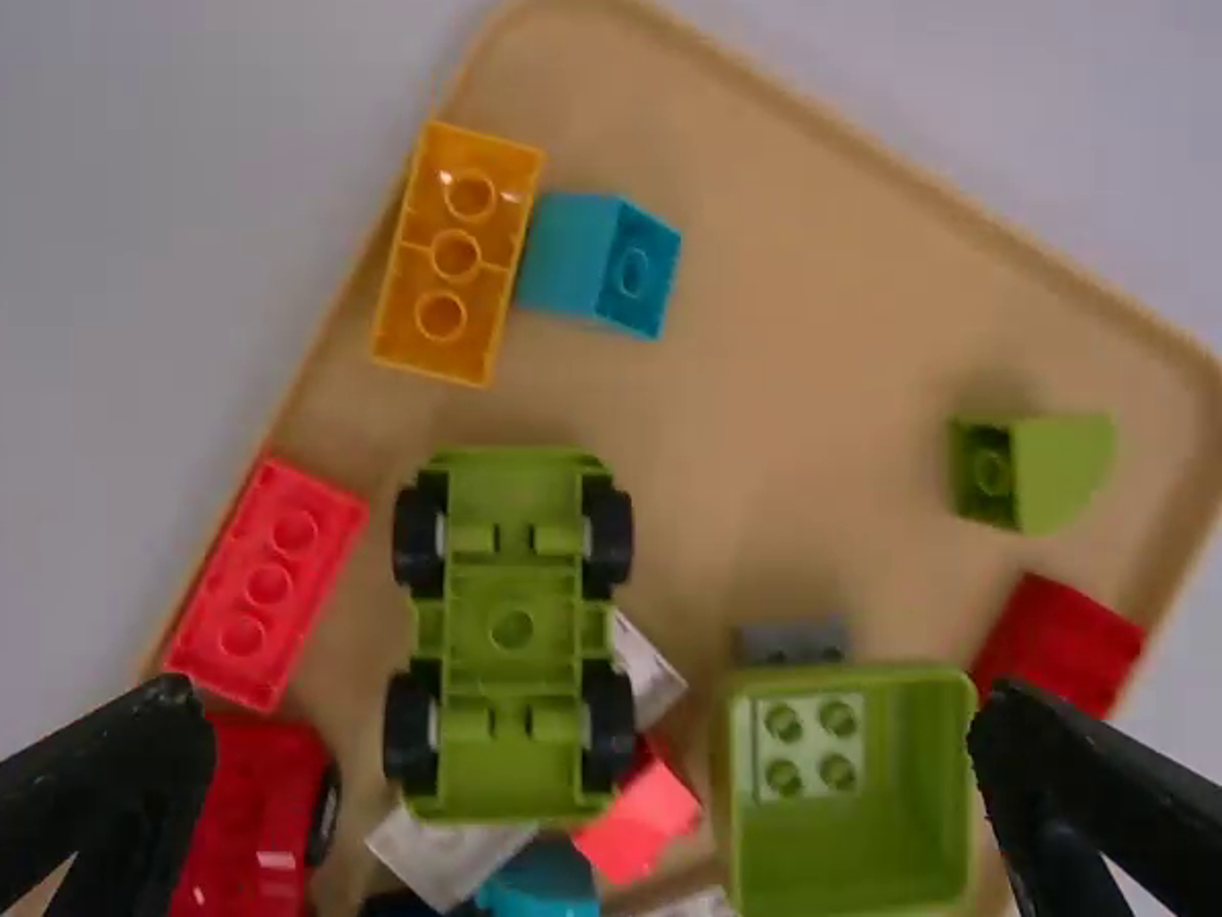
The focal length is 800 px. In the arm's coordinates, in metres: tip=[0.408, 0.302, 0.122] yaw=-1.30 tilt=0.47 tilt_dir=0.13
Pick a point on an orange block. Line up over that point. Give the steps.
Orange block: pixel (439, 316)
Spot straight below the gripper: (554, 569)
Gap right in the image ~ -0.030 m
Gap up in the image ~ 0.067 m
Image right, in the arm's axes = (cos(yaw), sin(yaw)) = (cos(-1.30), sin(-1.30)) = (0.267, -0.964)
Image up, in the arm's axes = (-sin(yaw), cos(yaw)) = (0.964, 0.267)
Move = gap right * image right + gap up * image up = -0.030 * (0.267, -0.964) + 0.067 * (0.964, 0.267) = (0.057, 0.047) m
Target = tip + move = (0.408, 0.302) + (0.057, 0.047) = (0.465, 0.349) m
Distance to move = sqrt(0.057**2 + 0.047**2) = 0.074 m
Lined up before the move (within 0.02 m)? 0.074 >= 0.02, so no
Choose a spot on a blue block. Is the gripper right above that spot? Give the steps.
Blue block: pixel (599, 259)
Spot straight below the gripper: (554, 569)
Gap right in the image ~ 0.012 m
Gap up in the image ~ 0.080 m
Image right, in the arm's axes = (cos(yaw), sin(yaw)) = (cos(-1.30), sin(-1.30)) = (0.267, -0.964)
Image up, in the arm's axes = (-sin(yaw), cos(yaw)) = (0.964, 0.267)
Move = gap right * image right + gap up * image up = 0.012 * (0.267, -0.964) + 0.080 * (0.964, 0.267) = (0.080, 0.010) m
Target = tip + move = (0.408, 0.302) + (0.080, 0.010) = (0.488, 0.312) m
Distance to move = sqrt(0.080**2 + 0.010**2) = 0.081 m
Lined up (within 0.02 m)? 0.081 >= 0.02, so no
